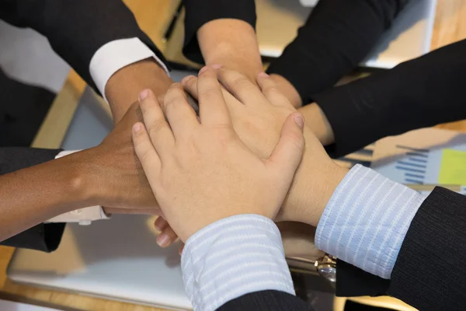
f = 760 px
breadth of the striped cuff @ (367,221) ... 95 millimeters
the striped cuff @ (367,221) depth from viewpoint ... 771 millimeters
